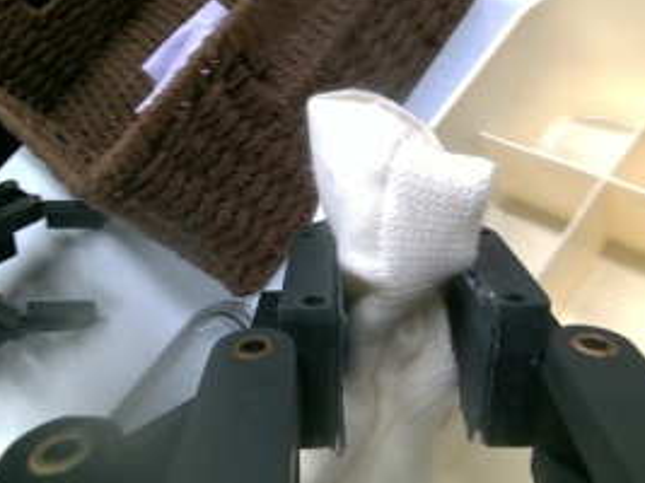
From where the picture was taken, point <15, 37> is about 50 centimeters away.
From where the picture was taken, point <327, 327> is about 7 centimeters away.
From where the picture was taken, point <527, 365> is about 7 centimeters away.
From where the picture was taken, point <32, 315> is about 34 centimeters away.
